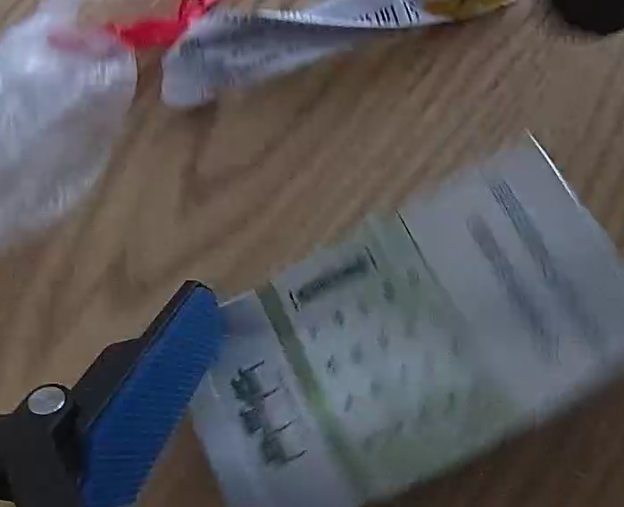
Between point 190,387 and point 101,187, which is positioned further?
point 101,187

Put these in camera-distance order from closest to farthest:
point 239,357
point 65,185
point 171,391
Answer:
point 171,391, point 239,357, point 65,185

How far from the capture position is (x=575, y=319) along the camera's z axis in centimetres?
10.9

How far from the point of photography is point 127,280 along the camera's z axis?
0.514ft

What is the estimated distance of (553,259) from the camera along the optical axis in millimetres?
113

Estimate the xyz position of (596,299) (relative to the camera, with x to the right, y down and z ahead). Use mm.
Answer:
(61, 12, 109)

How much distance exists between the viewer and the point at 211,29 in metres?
0.14

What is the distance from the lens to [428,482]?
4.76 inches

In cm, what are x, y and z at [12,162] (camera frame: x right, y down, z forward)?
(-9.1, -2.1, 14.5)

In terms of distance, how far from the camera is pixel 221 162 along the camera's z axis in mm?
158

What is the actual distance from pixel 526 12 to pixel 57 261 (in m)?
0.17

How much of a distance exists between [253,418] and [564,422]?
71 mm

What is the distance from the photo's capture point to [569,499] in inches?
4.33

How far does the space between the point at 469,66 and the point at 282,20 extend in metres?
0.06

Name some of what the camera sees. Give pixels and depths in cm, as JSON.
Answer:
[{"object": "flat box", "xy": [428, 354], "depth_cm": 11.5}]

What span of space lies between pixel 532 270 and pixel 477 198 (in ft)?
0.07

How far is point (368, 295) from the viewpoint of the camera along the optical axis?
0.12 meters

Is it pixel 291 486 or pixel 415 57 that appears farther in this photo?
pixel 415 57
